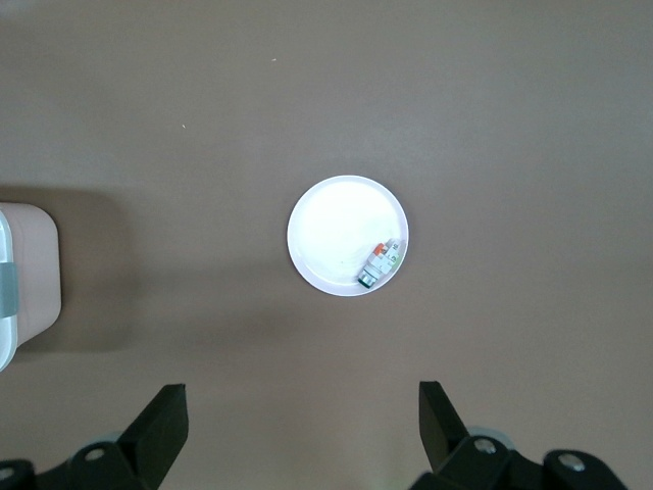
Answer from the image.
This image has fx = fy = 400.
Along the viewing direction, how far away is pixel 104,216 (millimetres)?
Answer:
604 mm
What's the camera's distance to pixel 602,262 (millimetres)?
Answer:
633 mm
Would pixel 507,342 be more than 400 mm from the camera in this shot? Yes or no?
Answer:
yes
